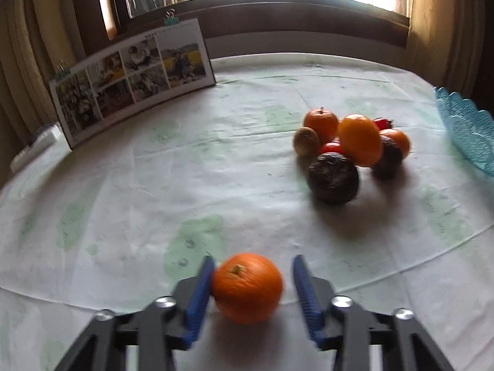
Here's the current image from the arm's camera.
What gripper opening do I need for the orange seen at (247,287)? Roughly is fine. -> 4cm
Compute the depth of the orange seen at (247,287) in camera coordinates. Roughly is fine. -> 10cm
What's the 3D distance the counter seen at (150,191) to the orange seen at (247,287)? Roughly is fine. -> 14cm
